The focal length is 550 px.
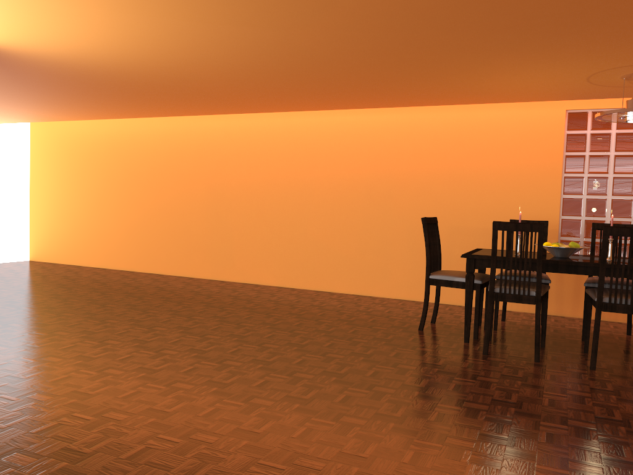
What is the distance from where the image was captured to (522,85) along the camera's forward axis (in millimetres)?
3717

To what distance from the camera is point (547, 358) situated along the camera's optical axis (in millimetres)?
3248

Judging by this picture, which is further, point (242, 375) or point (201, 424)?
point (242, 375)

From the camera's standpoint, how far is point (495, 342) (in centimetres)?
358

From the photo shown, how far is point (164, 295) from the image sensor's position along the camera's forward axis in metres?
4.90

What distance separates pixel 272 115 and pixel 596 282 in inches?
135

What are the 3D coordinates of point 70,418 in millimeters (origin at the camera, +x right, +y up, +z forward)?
(-950, -699, 2120)

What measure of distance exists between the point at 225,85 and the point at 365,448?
292 cm

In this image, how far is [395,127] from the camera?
16.8 feet

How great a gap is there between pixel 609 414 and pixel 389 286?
115 inches

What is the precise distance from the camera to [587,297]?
3391mm

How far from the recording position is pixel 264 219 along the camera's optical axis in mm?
5730

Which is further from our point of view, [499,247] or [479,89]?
[499,247]

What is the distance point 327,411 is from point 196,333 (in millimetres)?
1511

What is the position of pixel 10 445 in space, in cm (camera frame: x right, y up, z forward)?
(-105, -71, 187)

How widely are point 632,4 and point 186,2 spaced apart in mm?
1856

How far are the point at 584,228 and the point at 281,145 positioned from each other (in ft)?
9.60

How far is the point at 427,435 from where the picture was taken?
6.83 ft

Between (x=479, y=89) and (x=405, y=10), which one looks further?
(x=479, y=89)

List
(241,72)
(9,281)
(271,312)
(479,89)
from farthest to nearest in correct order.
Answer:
1. (9,281)
2. (271,312)
3. (479,89)
4. (241,72)

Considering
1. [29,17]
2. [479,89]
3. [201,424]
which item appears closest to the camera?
[201,424]

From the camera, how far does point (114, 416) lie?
7.06 ft

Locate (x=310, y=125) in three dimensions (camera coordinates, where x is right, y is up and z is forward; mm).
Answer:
(-59, 1114, 5473)
